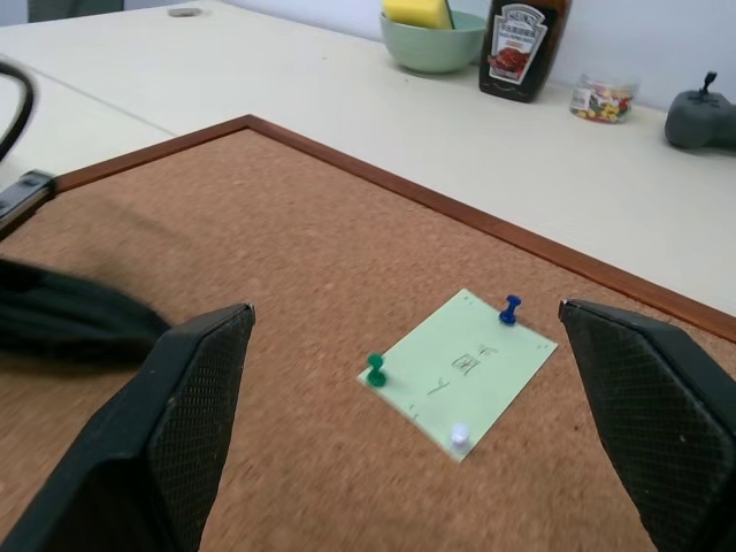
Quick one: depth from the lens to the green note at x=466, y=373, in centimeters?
About 18.6 cm from the camera.
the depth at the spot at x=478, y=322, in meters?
Approximately 0.209 m.
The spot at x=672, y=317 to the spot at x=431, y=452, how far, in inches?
About 5.8 in.
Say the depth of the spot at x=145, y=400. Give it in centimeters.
6.3 cm.
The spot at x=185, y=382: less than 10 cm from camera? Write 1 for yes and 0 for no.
1
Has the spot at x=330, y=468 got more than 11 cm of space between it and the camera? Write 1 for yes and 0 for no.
1
